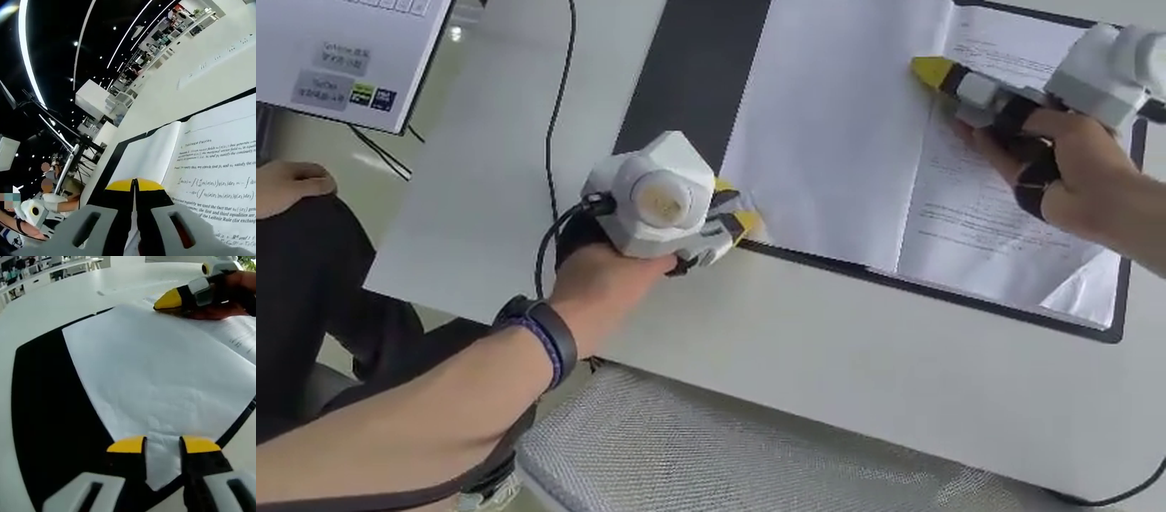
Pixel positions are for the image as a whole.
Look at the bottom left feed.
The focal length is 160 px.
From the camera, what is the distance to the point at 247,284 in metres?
0.16

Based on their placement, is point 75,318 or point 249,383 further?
point 75,318

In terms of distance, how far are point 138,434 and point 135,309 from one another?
23.9 cm

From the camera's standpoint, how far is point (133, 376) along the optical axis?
17.4cm

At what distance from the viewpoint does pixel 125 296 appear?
0.36m

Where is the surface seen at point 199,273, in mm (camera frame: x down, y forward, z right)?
(-576, 601, 345)

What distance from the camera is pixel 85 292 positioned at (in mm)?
429

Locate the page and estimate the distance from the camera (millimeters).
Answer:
[160, 365], 179 millimeters

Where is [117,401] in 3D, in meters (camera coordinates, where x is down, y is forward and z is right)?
(0.017, 0.157, -0.011)

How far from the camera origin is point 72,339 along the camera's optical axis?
244 mm

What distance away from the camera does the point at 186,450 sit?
0.09 metres

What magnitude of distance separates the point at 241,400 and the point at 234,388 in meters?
0.02

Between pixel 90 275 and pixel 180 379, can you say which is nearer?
pixel 180 379

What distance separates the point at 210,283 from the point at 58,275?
4600 mm

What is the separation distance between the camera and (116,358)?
7.76 inches

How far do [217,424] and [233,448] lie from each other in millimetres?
28

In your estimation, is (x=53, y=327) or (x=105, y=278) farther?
(x=105, y=278)

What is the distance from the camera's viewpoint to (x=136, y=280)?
0.48 metres
